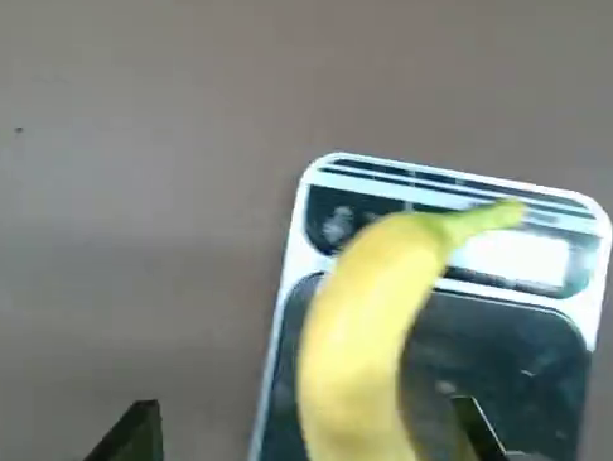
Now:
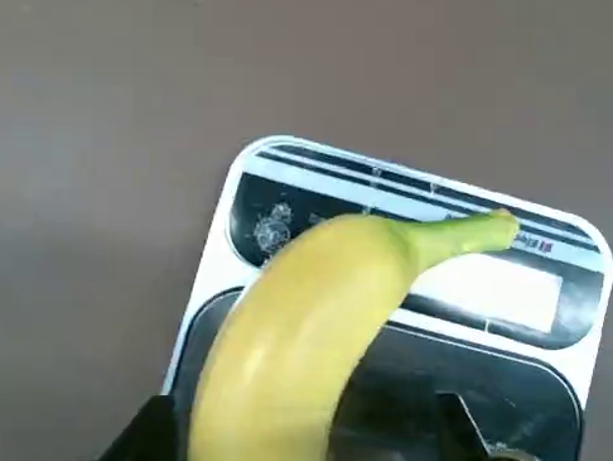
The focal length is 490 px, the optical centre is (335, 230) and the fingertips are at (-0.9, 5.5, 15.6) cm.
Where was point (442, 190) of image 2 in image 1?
[465, 182]
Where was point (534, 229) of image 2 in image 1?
[541, 206]
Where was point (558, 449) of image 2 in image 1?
[571, 373]
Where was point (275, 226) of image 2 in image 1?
[339, 224]
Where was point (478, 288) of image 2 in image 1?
[504, 256]
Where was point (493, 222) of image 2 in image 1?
[505, 208]
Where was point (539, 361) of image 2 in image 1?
[553, 309]
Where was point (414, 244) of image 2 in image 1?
[445, 231]
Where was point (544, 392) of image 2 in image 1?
[558, 331]
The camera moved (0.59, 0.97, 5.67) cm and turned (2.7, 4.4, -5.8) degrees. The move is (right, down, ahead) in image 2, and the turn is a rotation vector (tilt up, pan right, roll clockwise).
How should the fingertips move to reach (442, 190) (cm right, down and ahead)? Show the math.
Same point in image 1: (465, 182)
Lens distortion: small
Corrected for the turn = (465, 182) rotated by (-2.7, -4.4, 5.8) degrees = (428, 217)
Shift in y = 217 - 190 = 27 px
Pixels from centre = 217 - 230 = -13 px
Depth = (focal length × move down - pixels from centre × move ahead) / shift = (490 × 0.97 - (-13) × 5.67) / 27 = (475.3 - (-73.71)) / 27 = 549.01 / 27 = 20.3 cm
Right of the camera = (x - centre x) × depth / focal length = (442 - 335) × 20.3 / 490 = 4.4 cm
Down from the camera = (y - centre y) × depth / focal length = (190 - 230) × 20.3 / 490 = -1.7 cm
Offset = (right, down, depth) - fingertips = (4.4, -1.7, 20.3) - (-0.9, 5.5, 15.6) = (5.3, -7.2, 4.7) cm
Between the fingers? no
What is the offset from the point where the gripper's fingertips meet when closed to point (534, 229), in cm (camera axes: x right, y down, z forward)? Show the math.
Same point in image 1: (541, 206)
Lens distortion: small
Corrected for the turn = (541, 206) rotated by (-2.7, -4.4, 5.8) degrees = (498, 248)
Shift in x = 498 - 534 = -36 px
Pixels from centre = 498 - 335 = 163 px
Depth = (focal length × move right - pixels from centre × move ahead) / shift = (490 × 0.59 - 163 × 5.67) / (-36) = (289.1 - 924.21) / (-36) = -635.11 / (-36) = 17.6 cm
Right of the camera = (x - centre x) × depth / focal length = (534 - 335) × 17.6 / 490 = 7.1 cm
Down from the camera = (y - centre y) × depth / focal length = (229 - 230) × 17.6 / 490 = 0.0 cm
Offset = (right, down, depth) - fingertips = (7.1, 0.0, 17.6) - (-0.9, 5.5, 15.6) = (8.0, -5.5, 2.0) cm
Between the fingers? no
